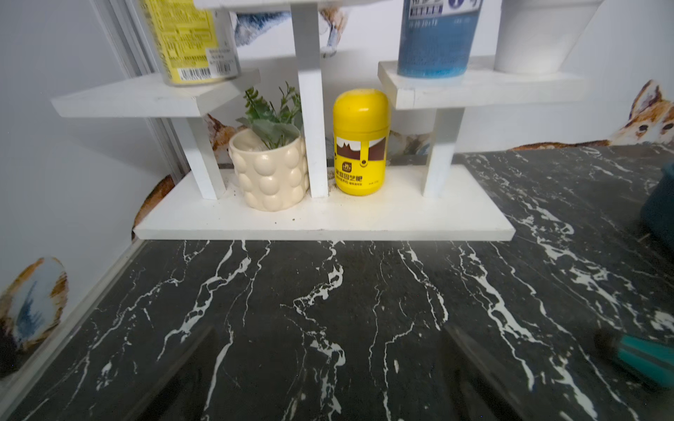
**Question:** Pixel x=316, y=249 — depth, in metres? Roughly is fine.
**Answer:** 0.28 m

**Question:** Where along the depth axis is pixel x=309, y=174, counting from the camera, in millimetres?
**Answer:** 330 mm

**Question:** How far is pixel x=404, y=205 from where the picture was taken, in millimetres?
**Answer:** 309 mm

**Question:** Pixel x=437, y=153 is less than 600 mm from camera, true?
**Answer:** Yes

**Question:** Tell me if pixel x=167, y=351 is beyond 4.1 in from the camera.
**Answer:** Yes

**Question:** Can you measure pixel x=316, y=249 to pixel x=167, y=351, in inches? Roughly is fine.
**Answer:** 6 in

